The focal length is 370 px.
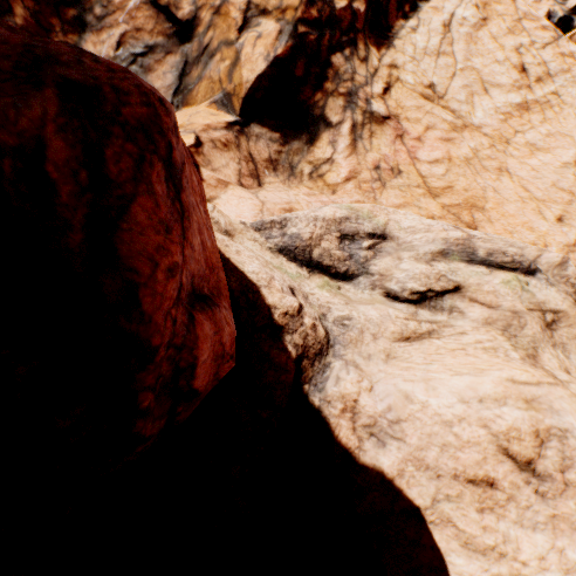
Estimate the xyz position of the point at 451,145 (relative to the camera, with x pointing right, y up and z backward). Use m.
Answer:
(5.86, 5.19, -13.67)

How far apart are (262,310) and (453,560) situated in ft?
11.9

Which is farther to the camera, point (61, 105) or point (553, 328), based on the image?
point (553, 328)

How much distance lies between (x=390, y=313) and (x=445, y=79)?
13402 millimetres

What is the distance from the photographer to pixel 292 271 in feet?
22.4

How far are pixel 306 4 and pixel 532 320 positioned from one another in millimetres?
12377

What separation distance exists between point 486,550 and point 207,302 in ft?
13.4

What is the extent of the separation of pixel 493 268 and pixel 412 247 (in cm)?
130

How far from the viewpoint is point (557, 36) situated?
55.5ft

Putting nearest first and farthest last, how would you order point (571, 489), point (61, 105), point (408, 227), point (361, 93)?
point (61, 105), point (571, 489), point (408, 227), point (361, 93)

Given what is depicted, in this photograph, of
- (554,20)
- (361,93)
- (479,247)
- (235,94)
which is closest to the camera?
(479,247)

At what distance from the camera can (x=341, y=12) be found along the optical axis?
12.9 metres

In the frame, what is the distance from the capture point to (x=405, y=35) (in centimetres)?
1521

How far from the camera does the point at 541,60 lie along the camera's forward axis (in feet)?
53.3

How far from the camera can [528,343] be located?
213 inches

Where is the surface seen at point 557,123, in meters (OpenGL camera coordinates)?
(10.67, 6.59, -15.20)

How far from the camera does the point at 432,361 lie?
5505 millimetres

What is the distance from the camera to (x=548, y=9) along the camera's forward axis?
780 inches

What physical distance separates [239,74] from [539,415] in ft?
41.1

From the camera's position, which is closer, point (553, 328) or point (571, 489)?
point (571, 489)

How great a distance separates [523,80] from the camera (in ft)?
52.0

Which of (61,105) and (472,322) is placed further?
(472,322)

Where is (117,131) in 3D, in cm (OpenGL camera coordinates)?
(-116, 106, -241)
